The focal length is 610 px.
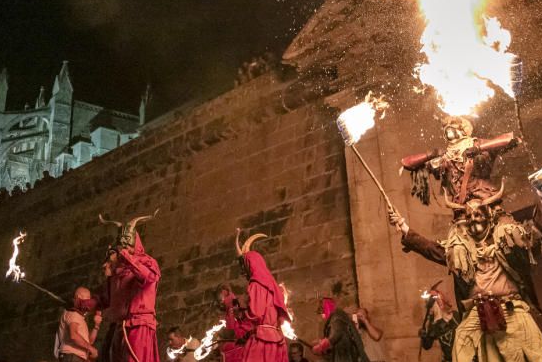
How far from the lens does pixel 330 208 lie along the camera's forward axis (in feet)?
29.7

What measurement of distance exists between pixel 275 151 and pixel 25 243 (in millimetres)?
9140

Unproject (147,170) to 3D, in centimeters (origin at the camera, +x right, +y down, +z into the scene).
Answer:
(-263, -23, 1301)

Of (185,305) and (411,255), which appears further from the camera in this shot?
(185,305)

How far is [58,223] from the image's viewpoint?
15.3 meters

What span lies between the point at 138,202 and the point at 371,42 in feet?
21.2

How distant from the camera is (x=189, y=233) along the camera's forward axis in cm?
1136

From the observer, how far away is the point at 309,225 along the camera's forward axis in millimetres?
9245

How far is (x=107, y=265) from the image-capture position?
5.08 meters

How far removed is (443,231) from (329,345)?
7.08 feet

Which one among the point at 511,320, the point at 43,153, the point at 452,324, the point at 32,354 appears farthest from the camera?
the point at 43,153

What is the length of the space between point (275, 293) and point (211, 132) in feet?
21.9

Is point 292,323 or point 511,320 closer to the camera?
point 511,320

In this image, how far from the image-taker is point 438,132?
8.09 m

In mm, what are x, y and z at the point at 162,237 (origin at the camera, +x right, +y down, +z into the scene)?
(-2090, 1077, 11848)

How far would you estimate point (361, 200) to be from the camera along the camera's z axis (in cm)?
835

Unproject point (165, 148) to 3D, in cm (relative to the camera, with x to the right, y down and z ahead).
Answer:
(-217, -68, 1254)

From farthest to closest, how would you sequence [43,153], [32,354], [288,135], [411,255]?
[43,153] > [32,354] > [288,135] > [411,255]

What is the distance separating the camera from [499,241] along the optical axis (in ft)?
12.7

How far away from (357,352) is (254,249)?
3.64m

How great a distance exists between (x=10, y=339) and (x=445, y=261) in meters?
13.8

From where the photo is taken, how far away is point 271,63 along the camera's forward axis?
1057 centimetres
